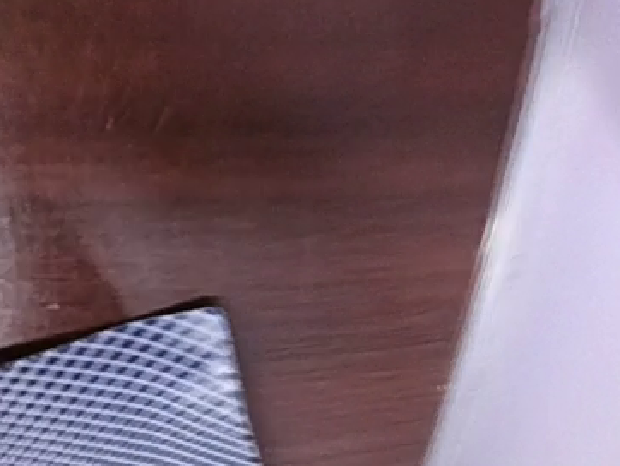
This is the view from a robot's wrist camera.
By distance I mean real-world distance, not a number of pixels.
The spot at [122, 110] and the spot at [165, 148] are 0.01 m apart.
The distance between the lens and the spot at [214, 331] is 0.12 m.
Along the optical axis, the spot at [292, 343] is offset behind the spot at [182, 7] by 0.04 m.
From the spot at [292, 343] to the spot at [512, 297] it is 0.12 m.
